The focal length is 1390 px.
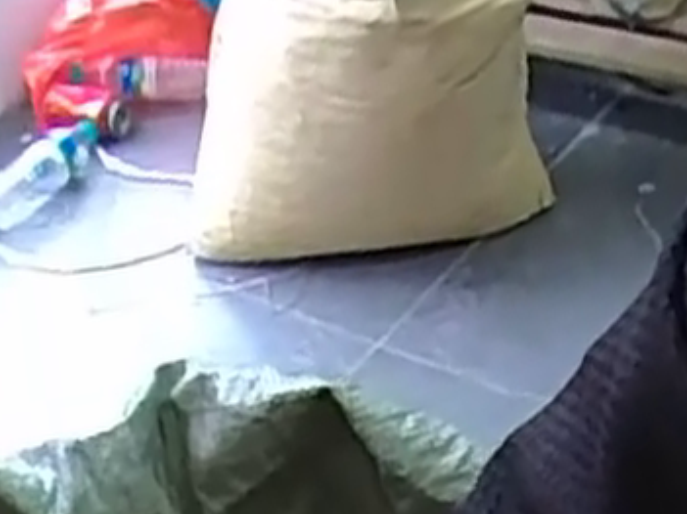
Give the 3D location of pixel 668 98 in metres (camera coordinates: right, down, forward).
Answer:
(0.412, -0.201, 1.748)

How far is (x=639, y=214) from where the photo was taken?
168.1cm

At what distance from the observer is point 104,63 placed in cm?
185.6

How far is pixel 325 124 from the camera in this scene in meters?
1.489

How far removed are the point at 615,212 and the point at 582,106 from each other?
8.15 inches

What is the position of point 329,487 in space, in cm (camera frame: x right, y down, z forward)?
(-0.7, 11.3, 67.9)

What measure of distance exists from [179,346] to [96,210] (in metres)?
0.209

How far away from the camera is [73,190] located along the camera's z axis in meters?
1.781

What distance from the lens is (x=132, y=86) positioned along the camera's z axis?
1879 millimetres

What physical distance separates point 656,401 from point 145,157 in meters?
1.618

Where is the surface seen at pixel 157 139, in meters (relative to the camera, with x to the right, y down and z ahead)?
(-0.249, -0.158, 1.877)

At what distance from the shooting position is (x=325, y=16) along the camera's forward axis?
132.4 centimetres

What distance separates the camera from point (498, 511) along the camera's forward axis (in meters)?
0.350

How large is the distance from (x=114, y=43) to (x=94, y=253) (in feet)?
1.046

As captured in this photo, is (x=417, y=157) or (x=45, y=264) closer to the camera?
(x=417, y=157)

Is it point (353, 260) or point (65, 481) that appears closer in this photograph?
point (65, 481)

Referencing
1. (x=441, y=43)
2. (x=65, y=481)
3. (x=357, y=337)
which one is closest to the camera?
(x=65, y=481)

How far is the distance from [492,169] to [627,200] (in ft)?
0.763

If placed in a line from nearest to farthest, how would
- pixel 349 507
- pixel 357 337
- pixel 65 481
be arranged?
pixel 65 481, pixel 349 507, pixel 357 337

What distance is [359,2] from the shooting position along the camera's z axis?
4.325 feet

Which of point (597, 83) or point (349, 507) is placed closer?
point (349, 507)

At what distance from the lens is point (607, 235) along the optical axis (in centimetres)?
167.4

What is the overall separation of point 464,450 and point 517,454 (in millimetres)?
222
